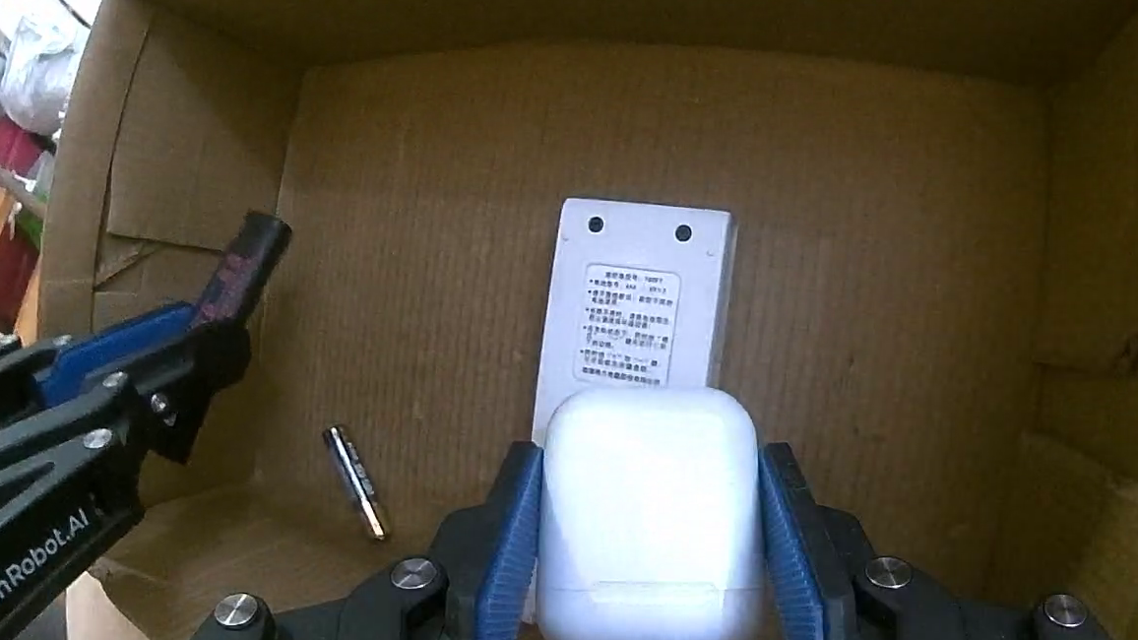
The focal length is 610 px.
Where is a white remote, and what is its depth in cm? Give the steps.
Position in the image: (637, 303)
Endpoints: (545, 315), (721, 338)
Size in pixels = √((721 - 545)² + (338 - 315)²) = 177 px
Real size ≈ 4.5 cm
Depth = focal length · real size / size in pixels = 610 · 4.5 / 177 = 15.5 cm
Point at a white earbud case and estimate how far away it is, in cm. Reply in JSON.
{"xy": [653, 525], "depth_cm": 10.1}
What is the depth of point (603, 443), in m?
0.108
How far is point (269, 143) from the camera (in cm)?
19.7
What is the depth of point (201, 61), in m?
0.157
